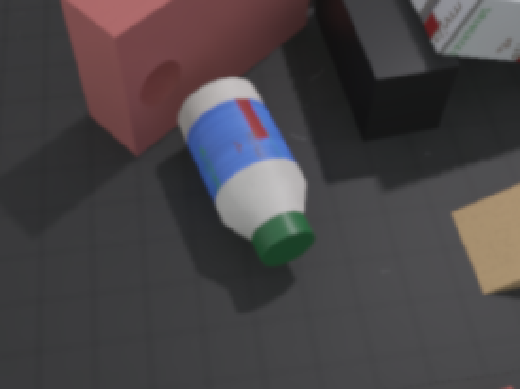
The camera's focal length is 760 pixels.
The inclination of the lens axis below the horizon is 58 deg.
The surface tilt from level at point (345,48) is 90 deg.
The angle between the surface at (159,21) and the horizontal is 89 deg.
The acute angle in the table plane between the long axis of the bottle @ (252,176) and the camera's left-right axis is 67 deg.
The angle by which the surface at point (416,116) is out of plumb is 0 deg.
